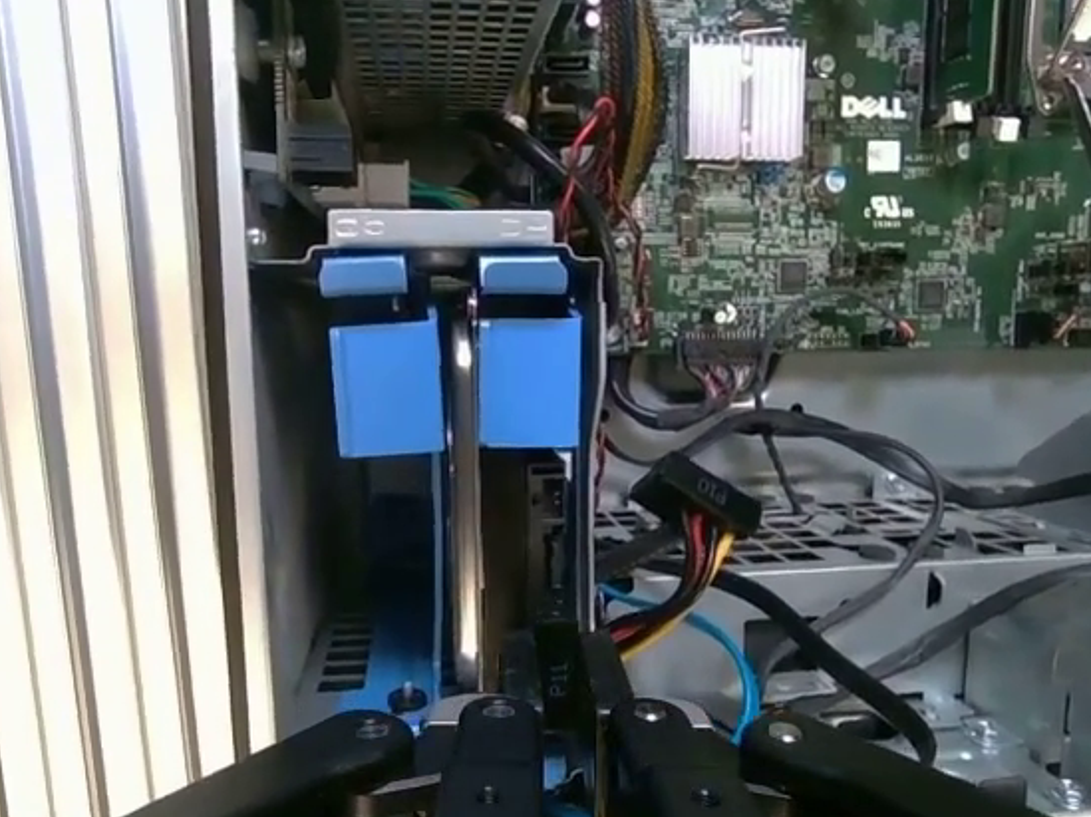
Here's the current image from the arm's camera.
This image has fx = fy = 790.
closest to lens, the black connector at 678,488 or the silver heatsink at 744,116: the black connector
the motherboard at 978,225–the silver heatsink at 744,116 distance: 0.109 meters
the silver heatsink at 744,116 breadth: 0.044 meters
